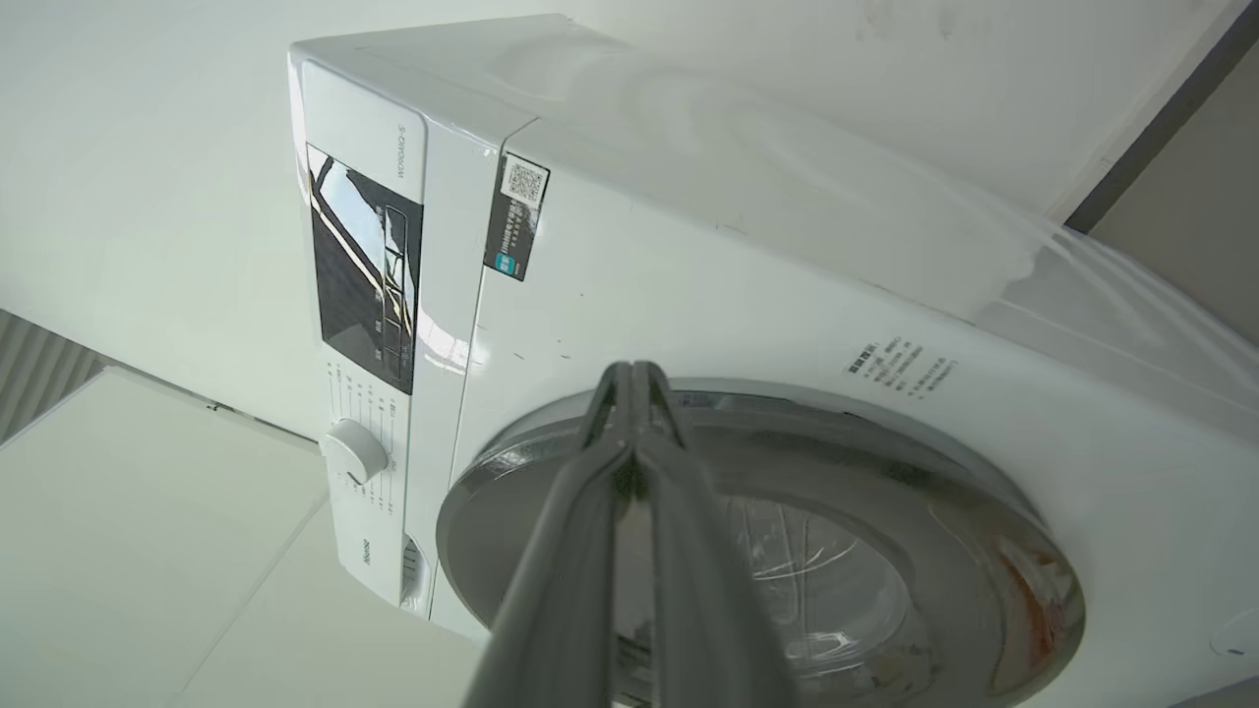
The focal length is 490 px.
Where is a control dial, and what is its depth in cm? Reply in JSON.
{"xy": [355, 451], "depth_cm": 39.5}
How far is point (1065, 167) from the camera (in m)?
0.689
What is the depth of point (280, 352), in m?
1.177
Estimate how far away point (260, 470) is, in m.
1.251
